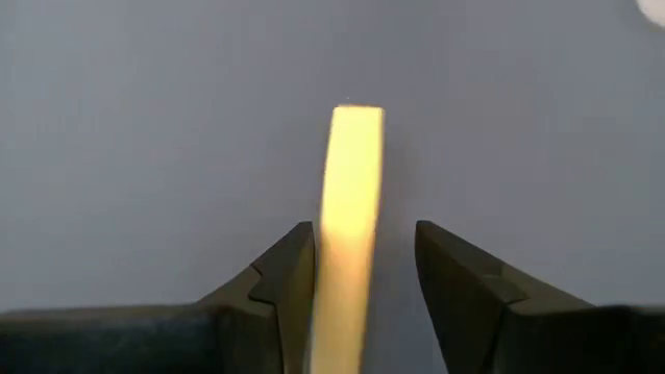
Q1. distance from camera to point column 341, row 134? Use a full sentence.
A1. Relative to the camera, point column 341, row 134 sits at a depth of 11.0 centimeters.

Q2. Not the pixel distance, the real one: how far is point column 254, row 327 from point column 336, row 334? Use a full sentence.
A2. The real-world distance between point column 254, row 327 and point column 336, row 334 is approximately 5.3 centimeters.

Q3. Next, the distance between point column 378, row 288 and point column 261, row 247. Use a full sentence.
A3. The segment joining point column 378, row 288 and point column 261, row 247 has a length of 4.1 centimeters.

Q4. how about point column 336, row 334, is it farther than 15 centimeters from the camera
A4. no

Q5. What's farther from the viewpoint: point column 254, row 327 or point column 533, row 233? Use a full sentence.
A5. Seen from the camera, of point column 254, row 327 and point column 533, row 233 the further one is point column 533, row 233.

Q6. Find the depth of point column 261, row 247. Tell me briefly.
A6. The depth of point column 261, row 247 is 11.3 centimeters.

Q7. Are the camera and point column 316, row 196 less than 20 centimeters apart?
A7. yes

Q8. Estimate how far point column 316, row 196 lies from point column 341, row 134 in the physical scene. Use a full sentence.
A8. In the real scene, point column 341, row 134 and point column 316, row 196 are separated by 2.6 centimeters, point to point.

